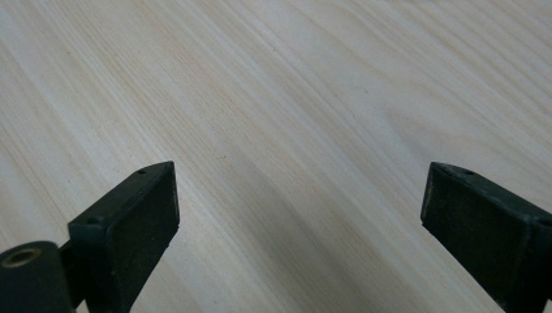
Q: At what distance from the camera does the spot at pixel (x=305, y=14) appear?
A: It's roughly 16cm from the lens.
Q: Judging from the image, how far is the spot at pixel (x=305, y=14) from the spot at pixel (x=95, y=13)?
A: 13cm
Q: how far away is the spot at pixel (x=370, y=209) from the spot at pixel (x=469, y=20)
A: They're about 12cm apart.
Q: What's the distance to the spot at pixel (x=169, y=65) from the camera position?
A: I'd say 16cm.
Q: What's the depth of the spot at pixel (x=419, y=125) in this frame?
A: It's about 14cm away.
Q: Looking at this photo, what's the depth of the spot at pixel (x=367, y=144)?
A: Close to 14cm.
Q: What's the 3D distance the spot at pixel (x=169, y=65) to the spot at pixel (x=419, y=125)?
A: 14cm or so.
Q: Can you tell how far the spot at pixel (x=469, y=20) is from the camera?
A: I'd say 15cm.
